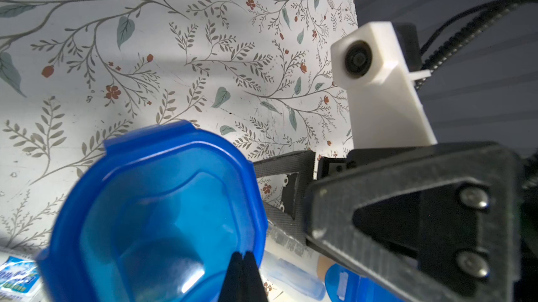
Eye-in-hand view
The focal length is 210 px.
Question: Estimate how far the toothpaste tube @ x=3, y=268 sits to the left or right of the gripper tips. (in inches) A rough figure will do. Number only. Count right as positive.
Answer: -6

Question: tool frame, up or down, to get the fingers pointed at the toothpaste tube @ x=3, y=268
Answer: down

